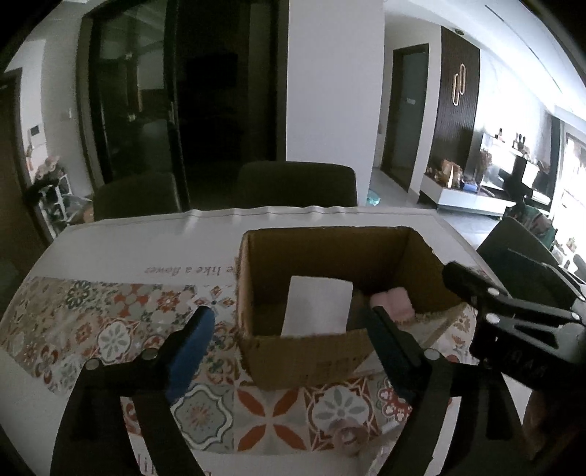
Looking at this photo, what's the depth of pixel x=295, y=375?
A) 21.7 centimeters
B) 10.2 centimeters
A) 21.7 centimeters
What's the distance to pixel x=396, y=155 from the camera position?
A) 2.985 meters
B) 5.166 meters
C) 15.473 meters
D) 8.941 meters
A) 2.985 meters
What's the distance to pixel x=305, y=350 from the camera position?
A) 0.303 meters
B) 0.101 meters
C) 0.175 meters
C) 0.175 meters
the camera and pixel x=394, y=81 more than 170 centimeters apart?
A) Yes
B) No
A) Yes
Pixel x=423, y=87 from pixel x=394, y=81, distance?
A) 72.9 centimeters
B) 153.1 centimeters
A) 72.9 centimeters
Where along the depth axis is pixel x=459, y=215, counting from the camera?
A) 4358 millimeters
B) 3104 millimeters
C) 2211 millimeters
C) 2211 millimeters
